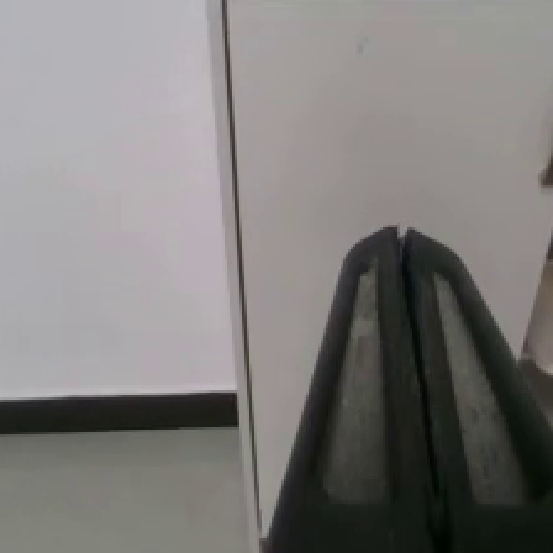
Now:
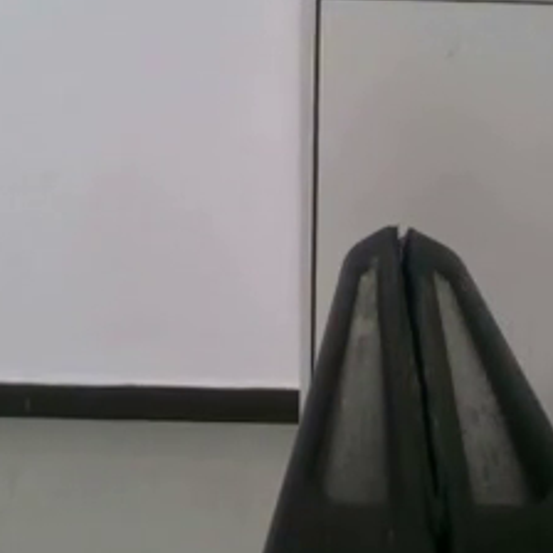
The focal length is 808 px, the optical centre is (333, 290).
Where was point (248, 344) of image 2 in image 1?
[189, 348]
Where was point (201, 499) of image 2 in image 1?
[150, 507]
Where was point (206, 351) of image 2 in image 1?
[147, 358]
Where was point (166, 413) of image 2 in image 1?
[111, 422]
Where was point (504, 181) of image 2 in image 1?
[424, 173]
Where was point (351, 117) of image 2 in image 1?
[267, 115]
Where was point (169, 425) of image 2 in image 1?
[114, 435]
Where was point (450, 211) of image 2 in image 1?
[373, 205]
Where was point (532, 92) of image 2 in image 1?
[444, 84]
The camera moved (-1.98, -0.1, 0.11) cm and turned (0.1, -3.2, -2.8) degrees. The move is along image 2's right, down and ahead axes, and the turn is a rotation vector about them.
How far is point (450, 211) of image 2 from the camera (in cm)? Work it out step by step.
In image 1: (373, 205)
Lens distortion: small
With the camera's turn undone = (373, 205) rotated by (-0.1, 3.2, 2.8) degrees = (422, 209)
Disparity in x = 422 - 450 = -28 px
Pixels from centre = 422 - 333 = 89 px
Depth = (focal length * move right - pixels from centre * move ahead) / disparity = (808 * (-1.98) - 89 * 0.11) / (-28) = (-1599.84 - 9.79) / (-28) = -1609.63 / (-28) = 57.5 cm
